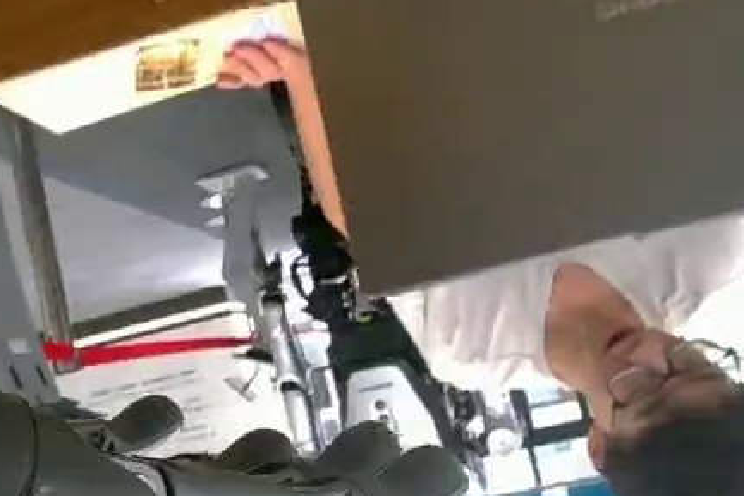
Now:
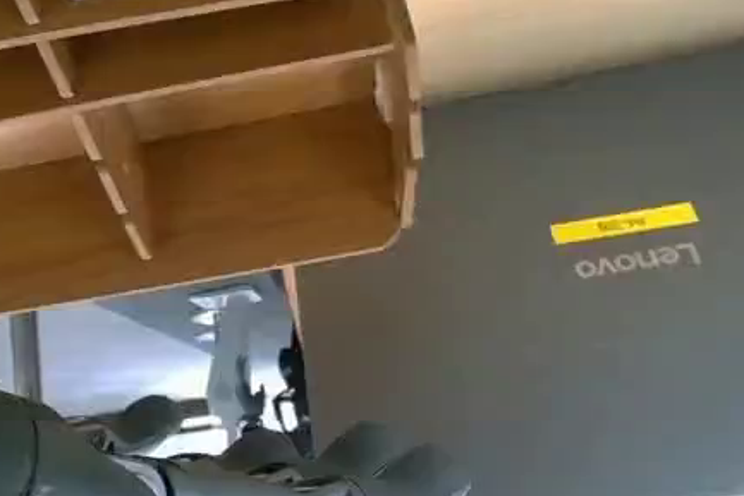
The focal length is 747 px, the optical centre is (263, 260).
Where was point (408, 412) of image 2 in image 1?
[436, 169]
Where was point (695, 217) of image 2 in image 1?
out of view
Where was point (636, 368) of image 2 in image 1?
[664, 98]
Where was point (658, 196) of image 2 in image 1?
out of view
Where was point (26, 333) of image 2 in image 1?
[39, 229]
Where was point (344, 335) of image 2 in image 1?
[365, 105]
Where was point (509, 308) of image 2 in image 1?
[530, 58]
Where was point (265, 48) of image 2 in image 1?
out of view
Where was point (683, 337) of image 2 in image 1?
[710, 62]
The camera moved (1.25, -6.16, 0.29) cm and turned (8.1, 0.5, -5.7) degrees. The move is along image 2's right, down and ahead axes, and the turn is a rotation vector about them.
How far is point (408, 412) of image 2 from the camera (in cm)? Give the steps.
In image 1: (436, 169)
Lens distortion: small
With the camera's turn undone = (436, 169) rotated by (-8.1, -0.5, 5.7) degrees = (431, 292)
Parallax in y = 292 - 412 = -120 px
Pixels from centre = 292 - 260 = 32 px
Depth = (focal length * move down - pixels from centre * move ahead) / parallax = (747 * (-6.16) - 32 * 0.29) / (-120) = (-4601.52 - 9.28) / (-120) = -4610.8 / (-120) = 38.4 cm
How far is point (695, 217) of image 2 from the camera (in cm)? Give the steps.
In image 1: out of view, so can't triangulate
Depth by eye ~ 39.7 cm
